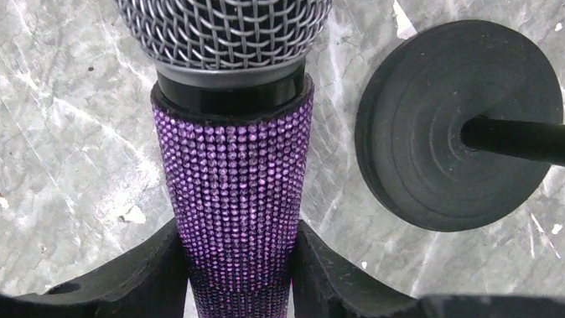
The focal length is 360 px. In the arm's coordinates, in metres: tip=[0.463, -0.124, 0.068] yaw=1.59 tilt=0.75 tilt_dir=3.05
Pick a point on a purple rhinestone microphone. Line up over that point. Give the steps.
Purple rhinestone microphone: pixel (226, 32)
Spot straight below the gripper: (244, 224)
Offset right in the picture ≈ -0.007 m
Offset up in the picture ≈ 0.056 m
Picture right, in the arm's axes = (cos(yaw), sin(yaw)) = (cos(1.59), sin(1.59)) = (-0.019, 1.000)
Picture up, in the arm's axes = (-sin(yaw), cos(yaw)) = (-1.000, -0.019)
Move = offset right · picture right + offset up · picture up = -0.007 · (-0.019, 1.000) + 0.056 · (-1.000, -0.019) = (-0.056, -0.008) m
Goal = tip + move = (0.463, -0.124) + (-0.056, -0.008) = (0.407, -0.132) m
Distance to move = √((-0.056)² + (-0.008)²) = 0.057 m
Lined up before moving (within 0.02 m)? 0.057 ≥ 0.02, so no
